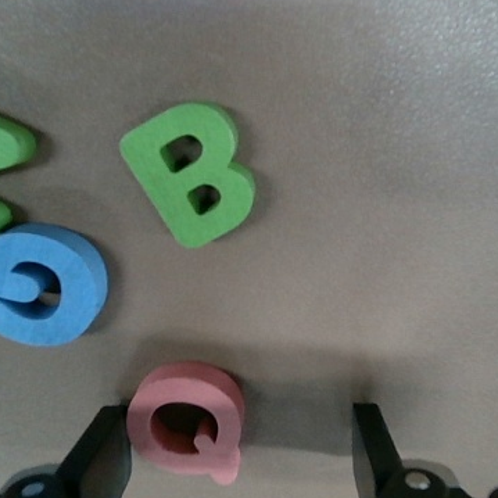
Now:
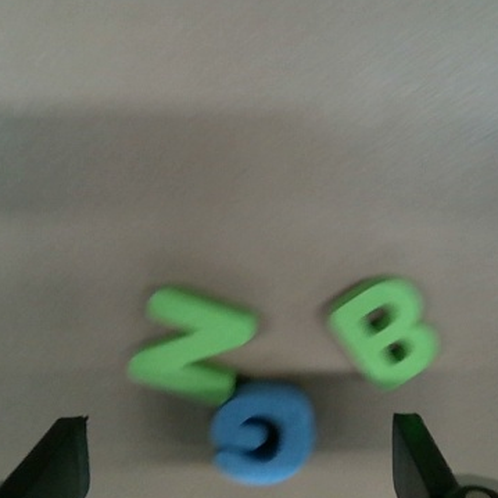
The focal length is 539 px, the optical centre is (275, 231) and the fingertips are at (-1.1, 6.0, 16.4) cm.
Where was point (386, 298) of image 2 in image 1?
[191, 126]
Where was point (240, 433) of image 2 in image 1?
[12, 279]
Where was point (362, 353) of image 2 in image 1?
[159, 193]
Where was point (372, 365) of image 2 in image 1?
[171, 211]
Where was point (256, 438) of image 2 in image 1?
[32, 288]
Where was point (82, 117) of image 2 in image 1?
out of view
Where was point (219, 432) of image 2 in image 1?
out of view
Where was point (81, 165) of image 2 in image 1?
out of view
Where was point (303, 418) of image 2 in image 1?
[88, 270]
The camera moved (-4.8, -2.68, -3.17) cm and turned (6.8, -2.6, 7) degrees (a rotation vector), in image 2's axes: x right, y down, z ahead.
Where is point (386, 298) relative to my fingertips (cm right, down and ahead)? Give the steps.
In image 1: (191, 126)
Lens distortion: small
Corrected for the turn = (191, 126) rotated by (-6.8, 2.6, -7) degrees = (209, 201)
Disparity in x = 209 - 386 = -177 px
Pixels from centre = 209 - 275 = -66 px
Depth = (focal length · move right - pixels from centre · move ahead) / disparity = (539 · (-4.8) - (-66) · (-3.17)) / (-177) = (-2587.2 - 209.22) / (-177) = -2796.42 / (-177) = 15.8 cm
Right of the camera = (x - centre x) · depth / focal length = (386 - 275) · 15.8 / 539 = 3.3 cm
Down from the camera = (y - centre y) · depth / focal length = (298 - 231) · 15.8 / 539 = 2.0 cm
From the fingertips = (right, down, depth) - fingertips = (3.3, 2.0, 15.8) - (-1.1, 6.0, 16.4) = (4.4, -4.0, -0.6) cm
Between the fingers? no
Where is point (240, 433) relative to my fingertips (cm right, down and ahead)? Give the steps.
In image 1: (12, 279)
Lens distortion: small
Corrected for the turn = (12, 279) rotated by (-6.8, 2.6, -7) degrees = (48, 373)
Disparity in x = 48 - 240 = -192 px
Pixels from centre = 48 - 275 = -227 px
Depth = (focal length · move right - pixels from centre · move ahead) / disparity = (539 · (-4.8) - (-227) · (-3.17)) / (-192) = (-2587.2 - 719.59) / (-192) = -3306.79 / (-192) = 17.2 cm
Right of the camera = (x - centre x) · depth / focal length = (240 - 275) · 17.2 / 539 = -1.1 cm
Down from the camera = (y - centre y) · depth / focal length = (433 - 231) · 17.2 / 539 = 6.4 cm
From the fingertips = (right, down, depth) - fingertips = (-1.1, 6.4, 17.2) - (-1.1, 6.0, 16.4) = (0.0, 0.4, 0.8) cm
Between the fingers? maybe
